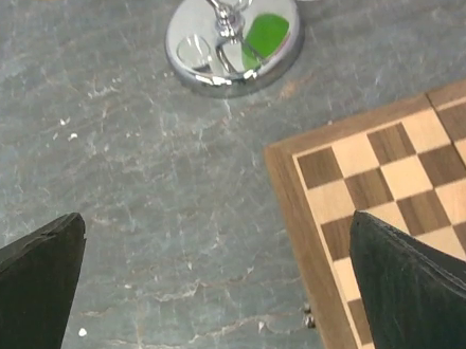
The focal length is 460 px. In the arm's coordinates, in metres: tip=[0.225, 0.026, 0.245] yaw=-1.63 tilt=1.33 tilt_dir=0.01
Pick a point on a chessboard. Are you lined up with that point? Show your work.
Chessboard: pixel (428, 162)
Spot straight below the gripper: (299, 314)
Error right in the image ≈ 0.110 m
Error up in the image ≈ 0.108 m
Image right, in the arm's axes = (cos(yaw), sin(yaw)) = (cos(-1.63), sin(-1.63)) = (-0.059, -0.998)
Image up, in the arm's axes = (-sin(yaw), cos(yaw)) = (0.998, -0.059)
Move = error right × image right + error up × image up = 0.110 × (-0.059, -0.998) + 0.108 × (0.998, -0.059) = (0.101, -0.116) m
New position = tip + move = (0.225, 0.026) + (0.101, -0.116) = (0.326, -0.090) m
Length of the move = √(0.101² + (-0.116)²) = 0.154 m
Lined up (within 0.02 m)? 0.154 ≥ 0.02, so no
